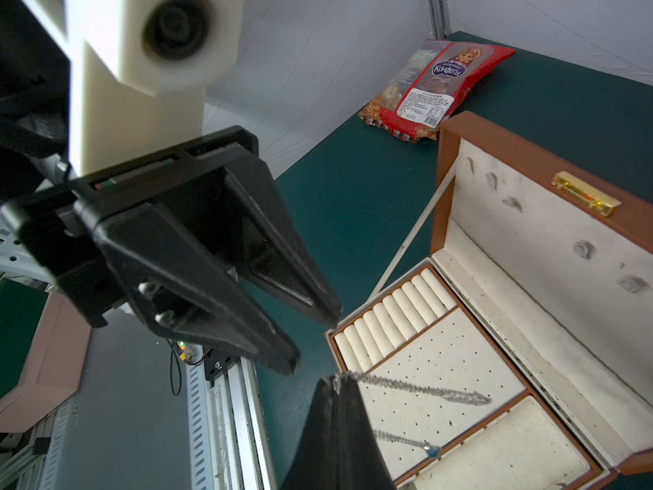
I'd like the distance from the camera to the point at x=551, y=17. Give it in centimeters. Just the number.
46.0

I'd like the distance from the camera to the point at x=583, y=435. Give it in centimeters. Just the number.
22.6

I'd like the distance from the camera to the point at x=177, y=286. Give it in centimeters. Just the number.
9.5

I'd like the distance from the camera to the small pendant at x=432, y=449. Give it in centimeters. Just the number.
26.1

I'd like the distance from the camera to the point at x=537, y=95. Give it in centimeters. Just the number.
47.4

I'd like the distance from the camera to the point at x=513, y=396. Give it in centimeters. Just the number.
25.4

